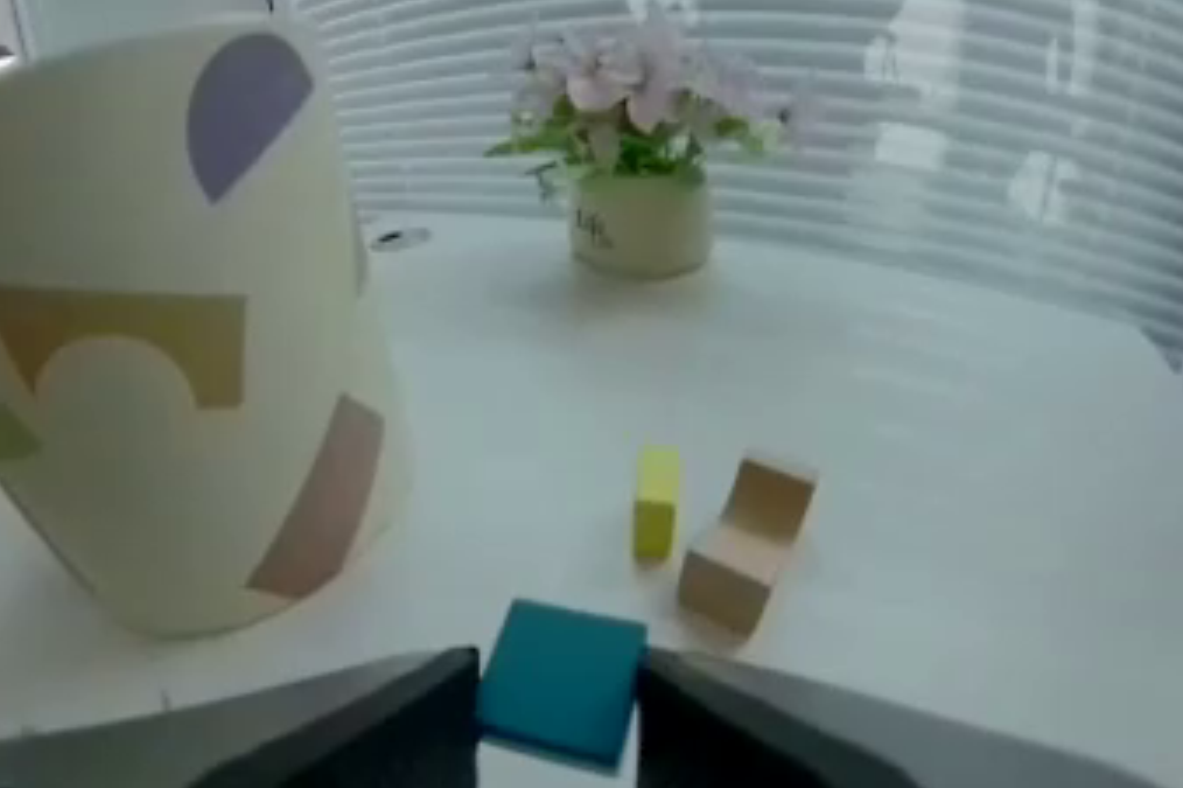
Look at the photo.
Q1. Give me the direct distance from the small yellow block at (x=659, y=502) to the tan wooden block at (x=747, y=548). Round it. Say it as you would aloud.
A1. three centimetres

Q2. Find the true width of the tan wooden block at (x=747, y=548). Round it. Say it as you would aloud.
A2. three centimetres

Q3. Need to know how long the tan wooden block at (x=747, y=548) is before moving on. Round it. Say it as you would aloud.
A3. six centimetres

Q4. The small yellow block at (x=659, y=502) or the small teal square block at (x=568, y=681): which one is nearer the camera?
A4. the small teal square block

Q5. distance from camera to the tan wooden block at (x=747, y=548)? Round it. Say it as you would aloud.
A5. seventeen centimetres

